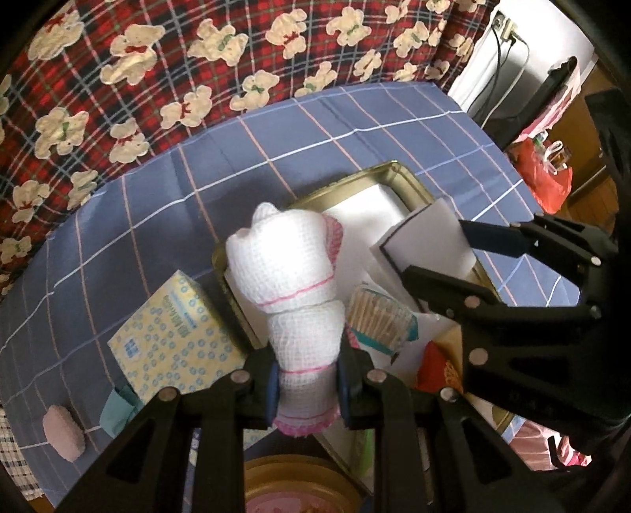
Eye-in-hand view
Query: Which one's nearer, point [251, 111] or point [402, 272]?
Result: Point [402, 272]
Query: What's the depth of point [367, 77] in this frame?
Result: Approximately 31.6 cm
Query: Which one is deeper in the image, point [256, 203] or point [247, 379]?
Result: Point [256, 203]
